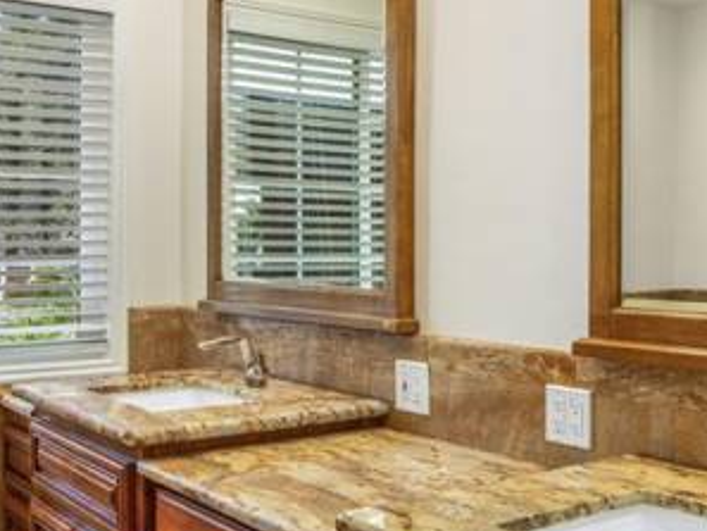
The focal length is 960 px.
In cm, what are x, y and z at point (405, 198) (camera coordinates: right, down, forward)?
(14, -16, 236)

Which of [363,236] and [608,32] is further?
[363,236]

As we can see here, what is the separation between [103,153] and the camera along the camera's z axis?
11.2ft

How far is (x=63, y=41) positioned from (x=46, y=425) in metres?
1.33

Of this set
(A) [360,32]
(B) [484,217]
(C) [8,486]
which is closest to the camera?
(B) [484,217]

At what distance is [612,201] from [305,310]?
1128 mm

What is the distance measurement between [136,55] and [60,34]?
24 cm

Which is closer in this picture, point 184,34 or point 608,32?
point 608,32

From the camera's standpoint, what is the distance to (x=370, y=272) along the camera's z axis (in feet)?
8.13

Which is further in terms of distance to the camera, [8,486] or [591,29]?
[8,486]

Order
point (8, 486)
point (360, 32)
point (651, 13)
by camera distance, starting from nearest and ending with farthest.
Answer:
point (651, 13)
point (360, 32)
point (8, 486)

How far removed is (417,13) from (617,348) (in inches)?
40.8

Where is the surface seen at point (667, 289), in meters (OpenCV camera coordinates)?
(0.58, 0.04, 1.70)

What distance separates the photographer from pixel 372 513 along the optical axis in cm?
145

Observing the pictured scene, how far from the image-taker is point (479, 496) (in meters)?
1.64

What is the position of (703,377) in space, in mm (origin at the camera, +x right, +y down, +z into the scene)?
(620, 198, 1631)

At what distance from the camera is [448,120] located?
2260mm

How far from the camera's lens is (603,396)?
181cm

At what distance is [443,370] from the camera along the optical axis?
2.22 metres

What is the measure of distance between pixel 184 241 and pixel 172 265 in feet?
0.31

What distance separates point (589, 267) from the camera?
1.85m

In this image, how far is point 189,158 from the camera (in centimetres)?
344

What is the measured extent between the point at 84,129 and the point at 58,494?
1.30 m
